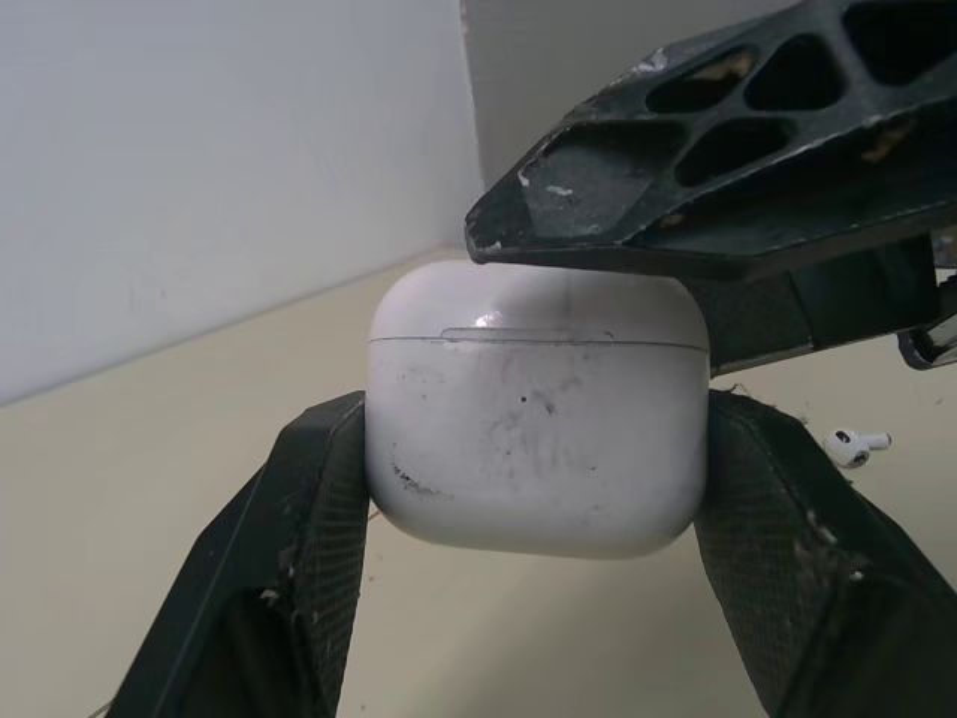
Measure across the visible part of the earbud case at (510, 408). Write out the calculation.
Actual size ≈ 4.9 cm
Opposite edges: (365, 396), (706, 425)
Apparent size = √((706 − 365)² + (425 − 396)²) = 342 px
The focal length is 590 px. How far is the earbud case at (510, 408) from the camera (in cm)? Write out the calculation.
Distance from the camera = focal length × actual size / apparent size = 590 × 4.9 / 342 = 8.5 cm
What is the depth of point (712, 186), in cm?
6.0
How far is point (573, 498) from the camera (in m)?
0.077
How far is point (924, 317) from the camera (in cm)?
10.4
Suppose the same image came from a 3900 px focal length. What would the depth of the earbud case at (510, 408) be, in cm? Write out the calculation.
Distance from the camera = focal length × actual size / apparent size = 3900 × 4.9 / 342 = 55.9 cm
